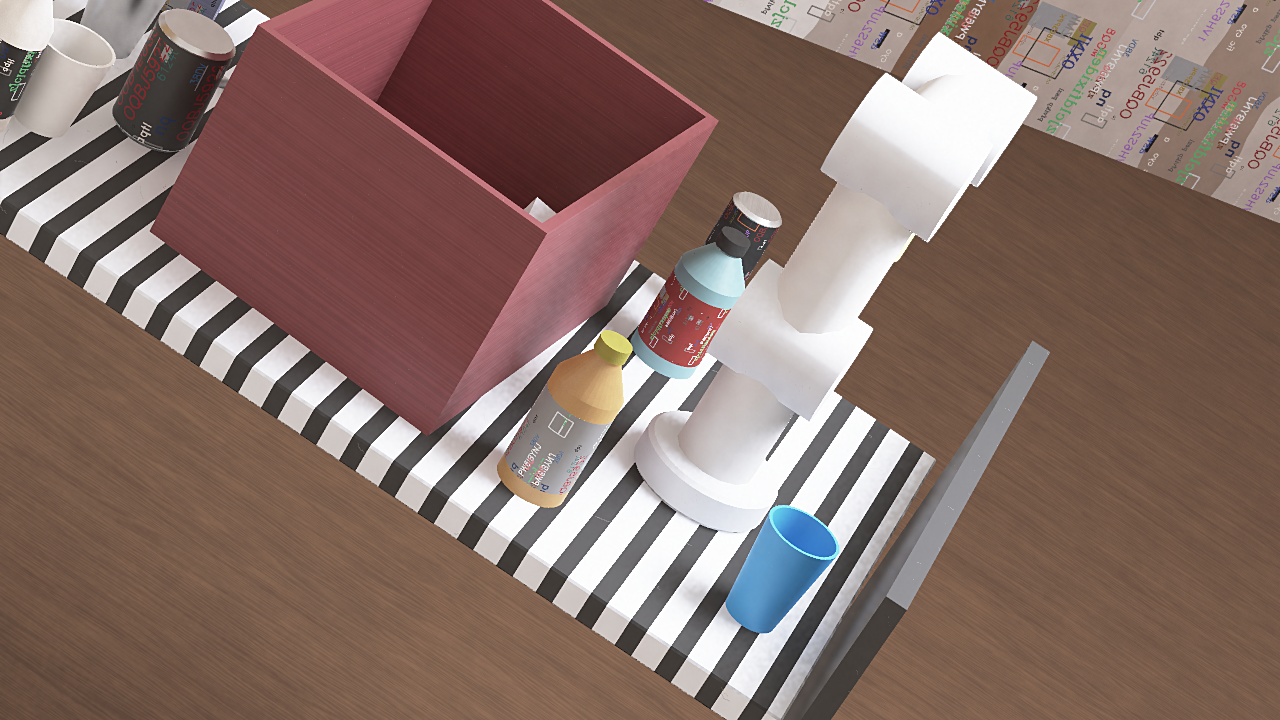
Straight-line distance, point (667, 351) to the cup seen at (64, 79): 2.0 feet.
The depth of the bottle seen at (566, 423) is 9.5 feet.
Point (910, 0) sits 20.8 feet from the camera.
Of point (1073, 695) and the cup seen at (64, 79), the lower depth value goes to the cup seen at (64, 79).
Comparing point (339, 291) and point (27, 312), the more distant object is point (27, 312).
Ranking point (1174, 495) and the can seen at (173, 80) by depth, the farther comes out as point (1174, 495).
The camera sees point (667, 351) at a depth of 10.5 feet.
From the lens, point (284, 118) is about 9.5 feet away.
